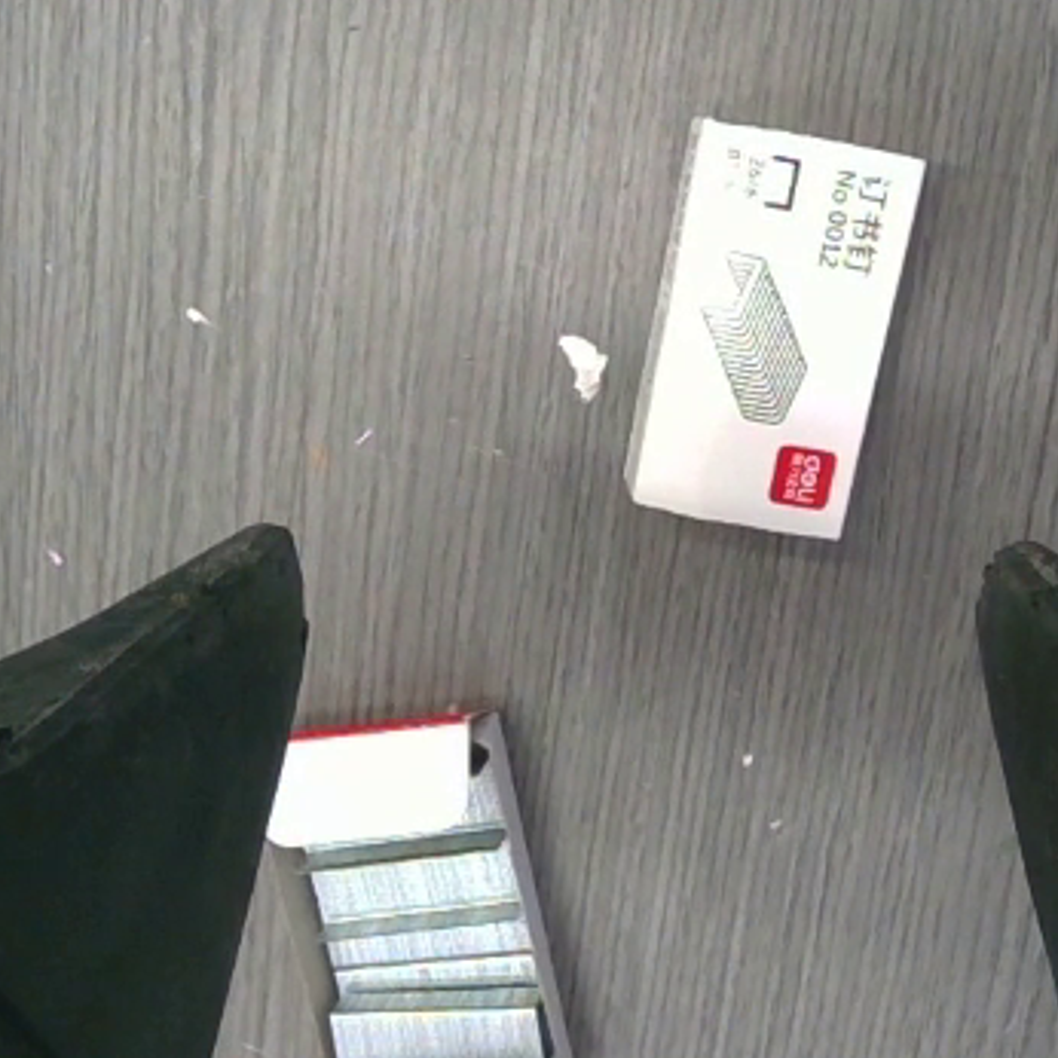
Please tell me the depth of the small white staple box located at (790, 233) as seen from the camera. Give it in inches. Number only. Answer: 7.0
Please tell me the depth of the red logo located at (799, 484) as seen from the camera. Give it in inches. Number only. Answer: 7.2
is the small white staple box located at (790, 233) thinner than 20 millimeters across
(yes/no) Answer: No
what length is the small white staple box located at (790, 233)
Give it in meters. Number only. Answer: 0.053
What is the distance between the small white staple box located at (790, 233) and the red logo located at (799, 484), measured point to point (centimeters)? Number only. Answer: 3.5
